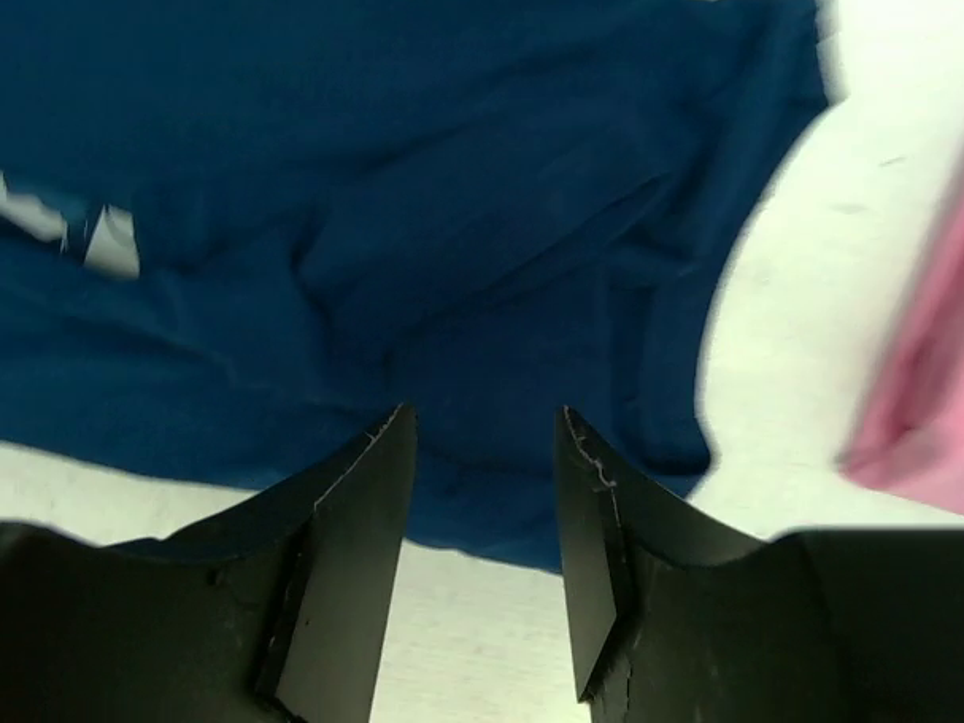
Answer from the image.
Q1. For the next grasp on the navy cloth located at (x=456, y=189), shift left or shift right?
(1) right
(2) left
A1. (2)

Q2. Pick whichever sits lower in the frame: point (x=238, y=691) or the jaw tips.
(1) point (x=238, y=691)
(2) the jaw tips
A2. (1)

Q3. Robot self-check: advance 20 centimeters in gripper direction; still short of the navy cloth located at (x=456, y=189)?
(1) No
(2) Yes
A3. (1)

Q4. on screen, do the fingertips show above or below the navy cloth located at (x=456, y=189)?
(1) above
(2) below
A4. (2)

